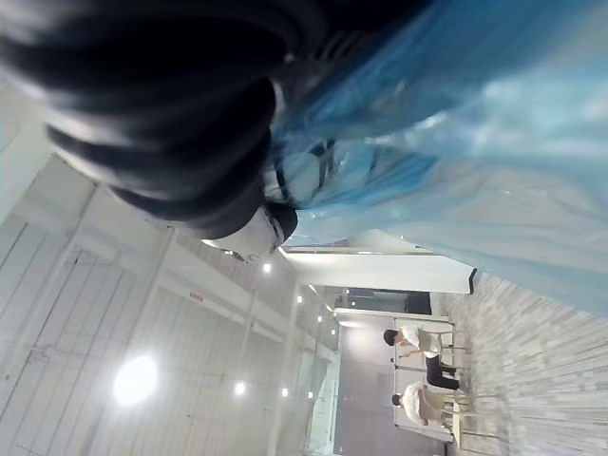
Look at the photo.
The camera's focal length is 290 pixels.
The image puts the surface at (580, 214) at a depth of 55 millimetres.
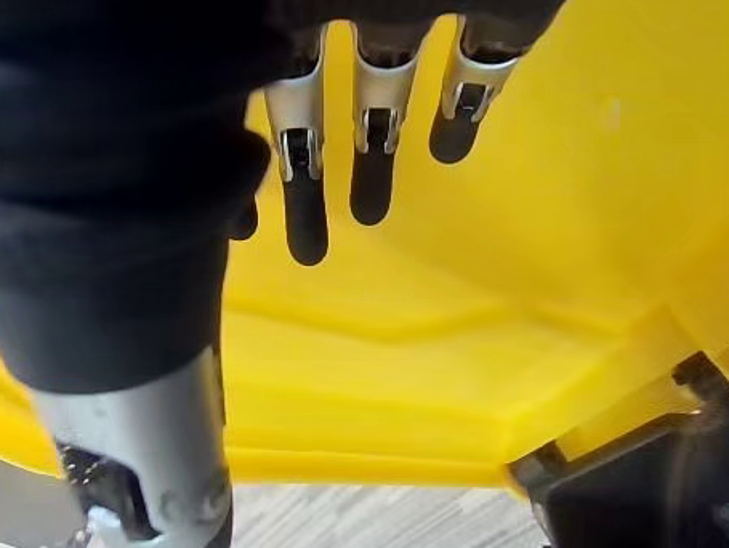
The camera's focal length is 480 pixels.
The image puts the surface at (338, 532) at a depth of 998 millimetres.
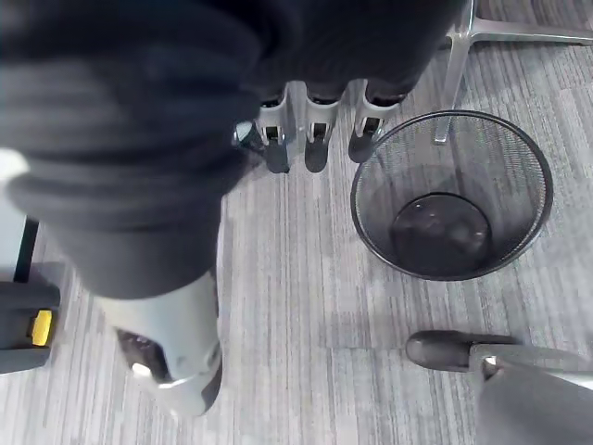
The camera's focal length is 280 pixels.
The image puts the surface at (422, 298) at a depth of 559 millimetres.
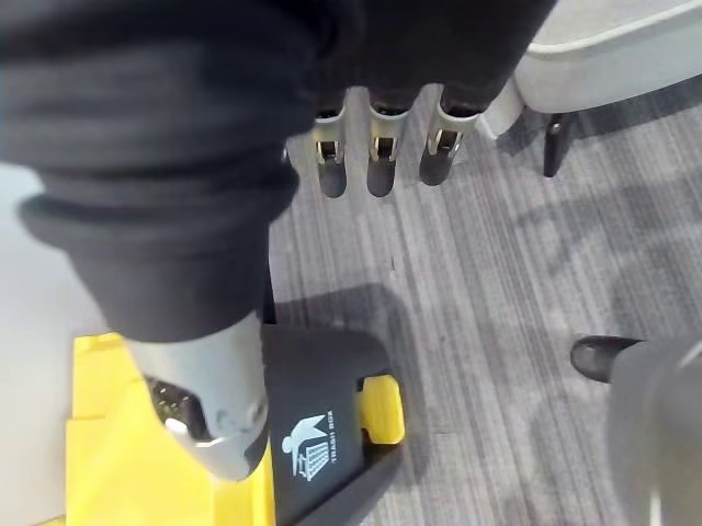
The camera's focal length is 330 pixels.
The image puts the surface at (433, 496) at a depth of 586 millimetres.
